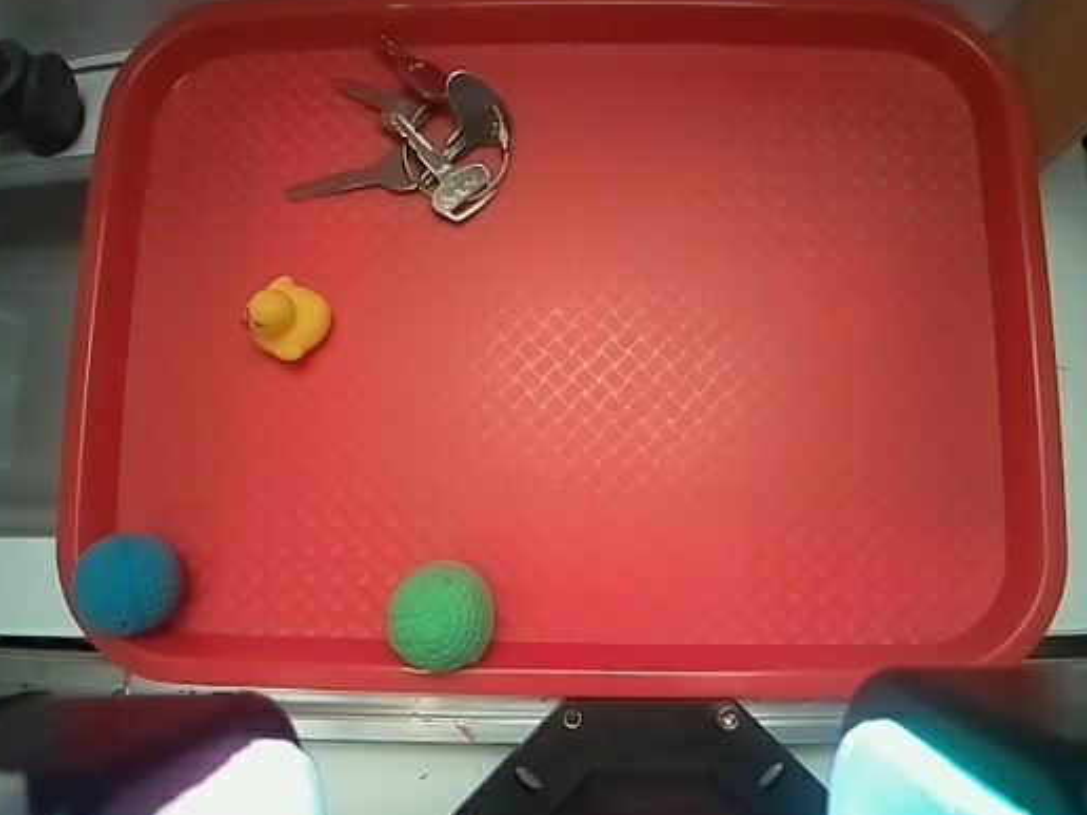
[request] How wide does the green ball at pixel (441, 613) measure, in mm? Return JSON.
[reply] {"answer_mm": 38}
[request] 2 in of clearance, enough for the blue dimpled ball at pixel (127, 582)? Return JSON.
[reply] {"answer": true}
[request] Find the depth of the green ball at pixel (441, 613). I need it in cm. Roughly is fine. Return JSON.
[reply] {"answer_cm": 25}
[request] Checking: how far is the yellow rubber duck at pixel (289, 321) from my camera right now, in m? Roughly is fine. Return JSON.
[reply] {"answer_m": 0.28}
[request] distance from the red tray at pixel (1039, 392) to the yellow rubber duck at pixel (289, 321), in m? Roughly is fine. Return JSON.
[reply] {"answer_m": 0.31}
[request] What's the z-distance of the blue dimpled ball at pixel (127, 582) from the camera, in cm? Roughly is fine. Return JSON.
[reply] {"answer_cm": 26}
